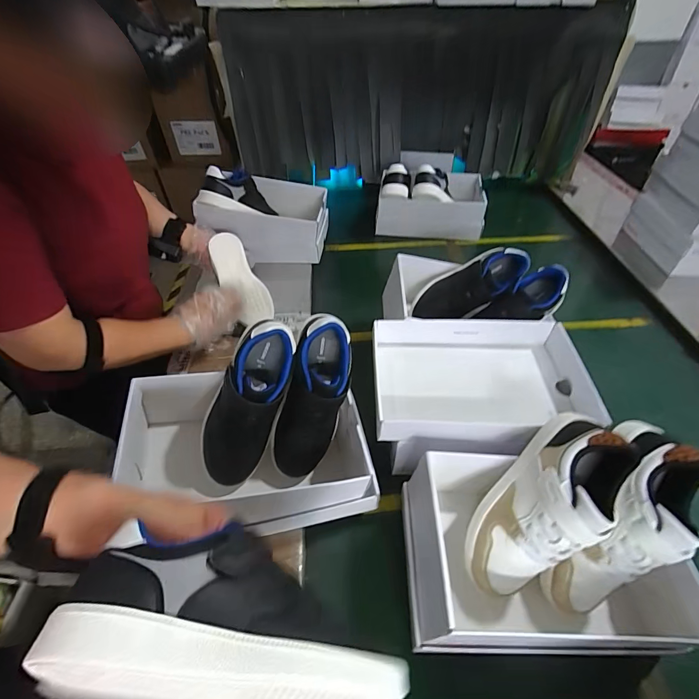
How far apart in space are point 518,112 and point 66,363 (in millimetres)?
1337

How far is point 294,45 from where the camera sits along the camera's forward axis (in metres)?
0.985

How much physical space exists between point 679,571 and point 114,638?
60.6 cm

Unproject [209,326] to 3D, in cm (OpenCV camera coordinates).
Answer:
(-25.4, -4.1, 68.5)

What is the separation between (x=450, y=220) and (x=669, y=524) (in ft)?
2.851

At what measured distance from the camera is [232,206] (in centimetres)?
89.3

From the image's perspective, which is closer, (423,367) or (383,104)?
(423,367)

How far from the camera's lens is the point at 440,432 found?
0.506 m

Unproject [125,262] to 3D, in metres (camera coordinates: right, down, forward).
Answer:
(-0.360, -0.140, 0.608)

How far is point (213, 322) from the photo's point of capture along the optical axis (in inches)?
27.04

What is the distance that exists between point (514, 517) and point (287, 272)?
74.8cm

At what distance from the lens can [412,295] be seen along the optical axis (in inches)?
31.23

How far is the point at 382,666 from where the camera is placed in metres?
0.232

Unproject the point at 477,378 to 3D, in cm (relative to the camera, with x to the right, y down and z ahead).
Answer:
(20.3, 4.6, 59.6)

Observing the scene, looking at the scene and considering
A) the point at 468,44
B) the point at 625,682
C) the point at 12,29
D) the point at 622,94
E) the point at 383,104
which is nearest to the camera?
the point at 12,29

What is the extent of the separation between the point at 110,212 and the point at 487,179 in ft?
3.858

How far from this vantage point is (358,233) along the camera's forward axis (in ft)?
4.309

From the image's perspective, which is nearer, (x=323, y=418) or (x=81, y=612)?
(x=81, y=612)

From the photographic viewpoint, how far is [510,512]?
17.16 inches

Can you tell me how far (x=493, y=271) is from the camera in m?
0.733

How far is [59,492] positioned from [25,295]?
0.935ft

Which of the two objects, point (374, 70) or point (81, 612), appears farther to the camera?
point (374, 70)

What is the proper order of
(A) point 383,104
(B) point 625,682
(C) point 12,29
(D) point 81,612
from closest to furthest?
(D) point 81,612 → (C) point 12,29 → (B) point 625,682 → (A) point 383,104
